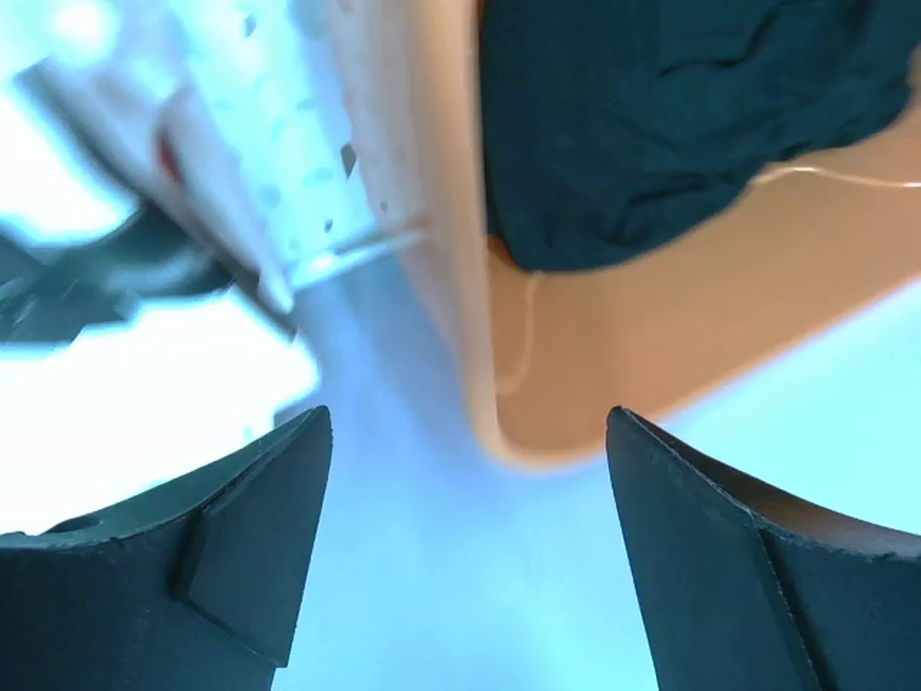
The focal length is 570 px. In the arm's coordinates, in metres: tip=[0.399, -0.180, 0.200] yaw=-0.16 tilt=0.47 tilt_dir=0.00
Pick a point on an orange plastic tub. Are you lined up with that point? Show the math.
Orange plastic tub: pixel (643, 334)
Going straight down, the gripper lands at: (289, 131)
Offset right in the image ≈ 0.150 m
Offset up in the image ≈ -0.103 m
Image right, in the arm's axes = (cos(yaw), sin(yaw)) = (cos(-0.16), sin(-0.16)) = (0.987, -0.159)
Image up, in the arm's axes = (-sin(yaw), cos(yaw)) = (0.159, 0.987)
Move = offset right × image right + offset up × image up = 0.150 × (0.987, -0.159) + (-0.103) × (0.159, 0.987) = (0.132, -0.126) m
Target = tip + move = (0.399, -0.180) + (0.132, -0.126) = (0.531, -0.306) m
Distance to move = √(0.132² + (-0.126)²) = 0.182 m
Lined up (within 0.02 m)? 0.182 ≥ 0.02, so no
